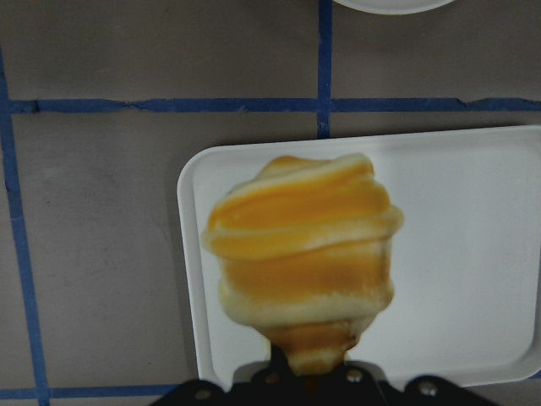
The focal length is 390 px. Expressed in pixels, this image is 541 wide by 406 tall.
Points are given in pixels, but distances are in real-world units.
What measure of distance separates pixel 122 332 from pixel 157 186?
128mm

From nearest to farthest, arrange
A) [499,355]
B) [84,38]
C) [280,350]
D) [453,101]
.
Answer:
[280,350] → [84,38] → [453,101] → [499,355]

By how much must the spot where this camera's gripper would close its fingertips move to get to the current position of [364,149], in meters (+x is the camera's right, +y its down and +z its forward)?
(0.059, -0.099, 0.143)

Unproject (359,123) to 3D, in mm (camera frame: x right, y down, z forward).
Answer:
(67, -61, 302)

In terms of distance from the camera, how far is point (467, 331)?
34.1 cm

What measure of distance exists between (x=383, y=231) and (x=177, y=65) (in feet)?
0.710

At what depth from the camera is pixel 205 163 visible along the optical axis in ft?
0.983

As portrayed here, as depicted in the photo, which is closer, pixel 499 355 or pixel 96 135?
pixel 96 135

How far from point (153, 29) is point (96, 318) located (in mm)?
231

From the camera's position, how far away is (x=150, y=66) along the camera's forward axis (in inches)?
11.28

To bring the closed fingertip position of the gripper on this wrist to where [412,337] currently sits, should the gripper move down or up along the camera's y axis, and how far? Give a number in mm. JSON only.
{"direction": "down", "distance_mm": 58}

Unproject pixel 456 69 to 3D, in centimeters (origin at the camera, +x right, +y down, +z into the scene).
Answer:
(14.0, -10.1, 29.8)

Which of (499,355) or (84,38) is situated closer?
(84,38)

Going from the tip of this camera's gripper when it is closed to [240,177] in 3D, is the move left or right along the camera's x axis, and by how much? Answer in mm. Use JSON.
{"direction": "left", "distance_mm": 36}

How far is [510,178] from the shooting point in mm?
315

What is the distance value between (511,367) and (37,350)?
0.411 m

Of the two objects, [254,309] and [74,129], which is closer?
[254,309]

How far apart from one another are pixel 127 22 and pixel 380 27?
183 mm

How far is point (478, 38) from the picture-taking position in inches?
11.56

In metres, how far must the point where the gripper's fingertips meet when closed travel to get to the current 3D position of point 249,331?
0.179

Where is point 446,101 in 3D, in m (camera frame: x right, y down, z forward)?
(0.134, -0.078, 0.302)

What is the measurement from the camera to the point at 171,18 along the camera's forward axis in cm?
28.1

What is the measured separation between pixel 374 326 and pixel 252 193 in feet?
0.790

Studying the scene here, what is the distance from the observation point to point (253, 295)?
0.137 meters

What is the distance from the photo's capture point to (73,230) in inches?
12.12

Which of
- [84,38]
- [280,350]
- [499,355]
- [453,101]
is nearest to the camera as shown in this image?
[280,350]

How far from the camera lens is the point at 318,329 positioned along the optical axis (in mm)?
134
